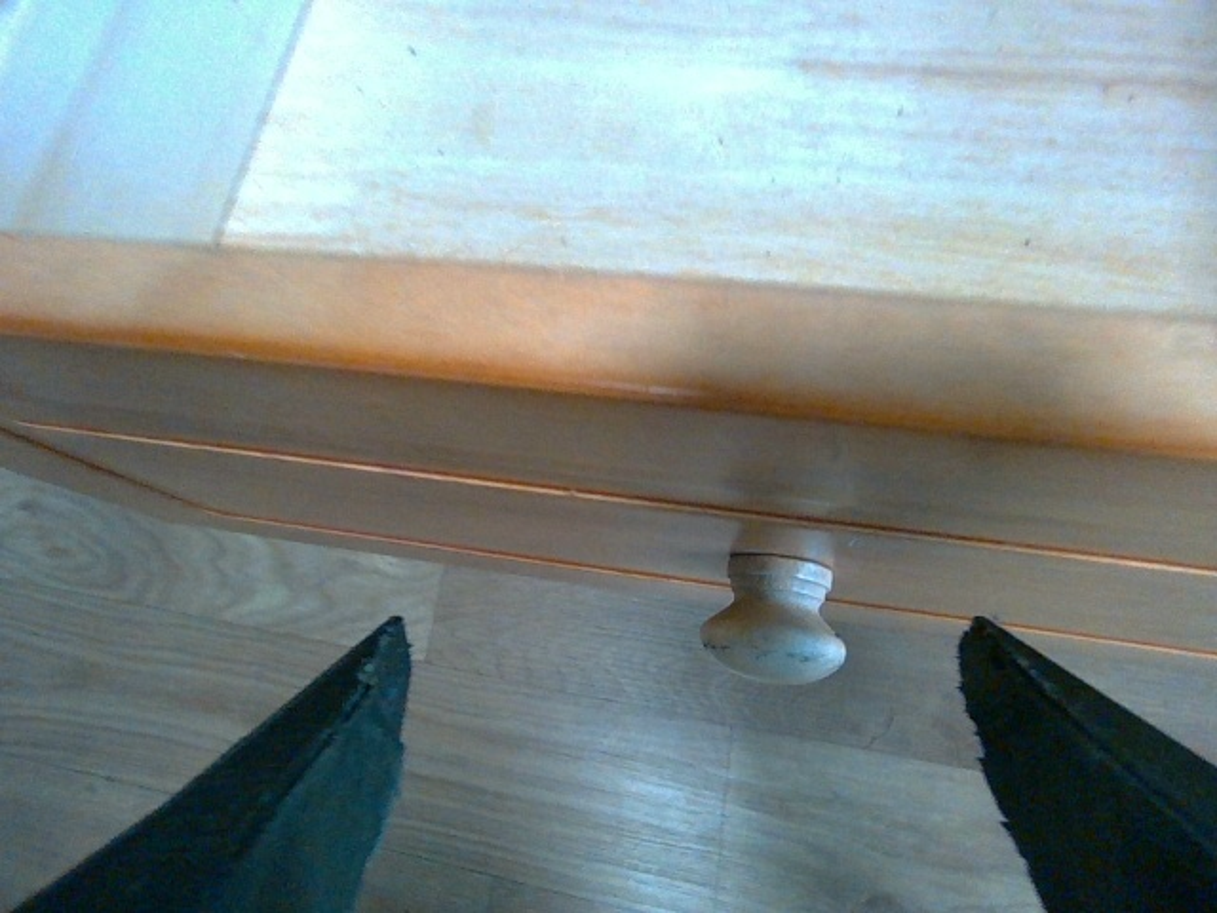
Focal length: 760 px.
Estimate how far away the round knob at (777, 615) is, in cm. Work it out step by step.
Physical size ≈ 2.1 cm
Edges: (766, 683), (787, 558)
Apparent size = √((787 - 766)² + (683 - 558)²) = 127 px
Distance from the camera = focal length · physical size / apparent size = 760 · 2.1 / 127 = 12.6 cm
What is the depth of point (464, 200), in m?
0.210
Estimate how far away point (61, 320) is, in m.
0.086
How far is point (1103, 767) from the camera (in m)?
0.074
